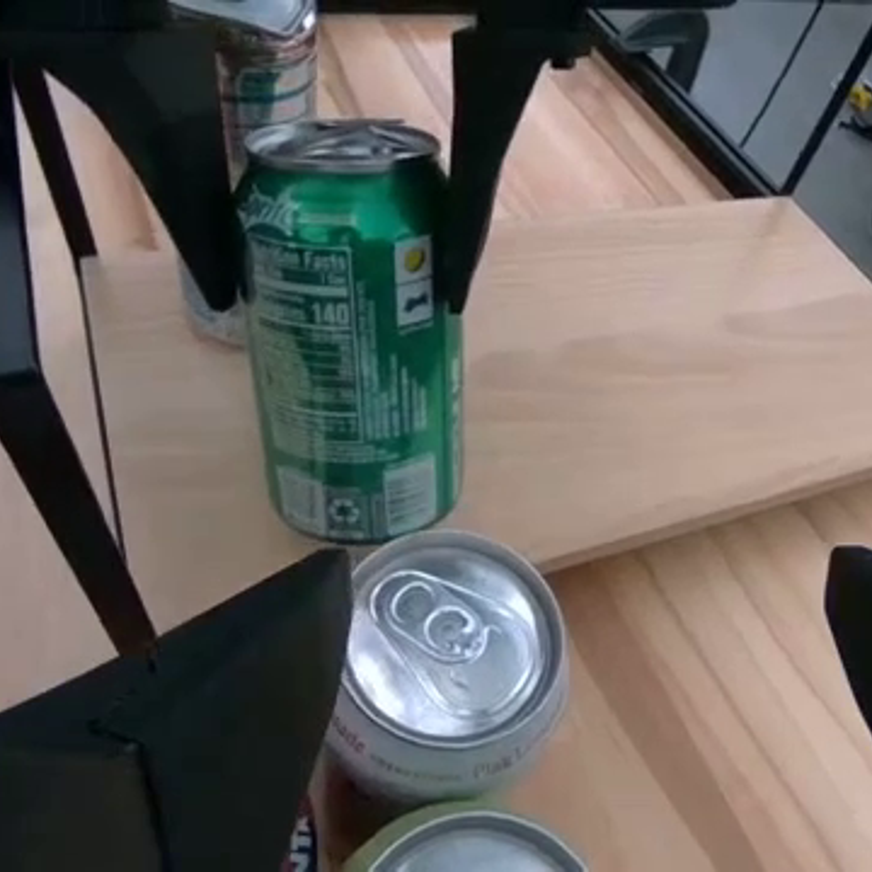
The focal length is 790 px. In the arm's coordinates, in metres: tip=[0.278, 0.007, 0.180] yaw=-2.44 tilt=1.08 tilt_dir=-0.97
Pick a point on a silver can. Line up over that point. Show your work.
Silver can: at (451, 698)
Going straight down, the gripper lands at: (497, 780)
Gap right in the image ≈ -0.013 m
Gap up in the image ≈ 0.016 m
Image right, in the arm's axes = (cos(yaw), sin(yaw)) = (cos(-2.44), sin(-2.44)) = (-0.764, -0.645)
Image up, in the arm's axes = (-sin(yaw), cos(yaw)) = (0.645, -0.764)
Move = gap right * image right + gap up * image up = -0.013 * (-0.764, -0.645) + 0.016 * (0.645, -0.764) = (0.020, -0.004) m
Goal = tip + move = (0.278, 0.007) + (0.020, -0.004) = (0.298, 0.003) m
Distance to move = sqrt(0.020^2 + (-0.004)^2) = 0.02040 m
Lined up before the move (within 0.02 m)? 0.02040 >= 0.02, so no
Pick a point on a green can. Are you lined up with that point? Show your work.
Green can: at (354, 335)
Going straight down, the gripper lands at: (497, 780)
Gap right in the image ≈ -0.047 m
Gap up in the image ≈ 0.104 m
Image right, in the arm's axes = (cos(yaw), sin(yaw)) = (cos(-2.44), sin(-2.44)) = (-0.764, -0.645)
Image up, in the arm's axes = (-sin(yaw), cos(yaw)) = (0.645, -0.764)
Move = gap right * image right + gap up * image up = -0.047 * (-0.764, -0.645) + 0.104 * (0.645, -0.764) = (0.103, -0.049) m
Goal = tip + move = (0.278, 0.007) + (0.103, -0.049) = (0.381, -0.042) m
Distance to move = sqrt(0.103^2 + (-0.049)^2) = 0.114 m
Lined up (within 0.02 m)? 0.114 >= 0.02, so no
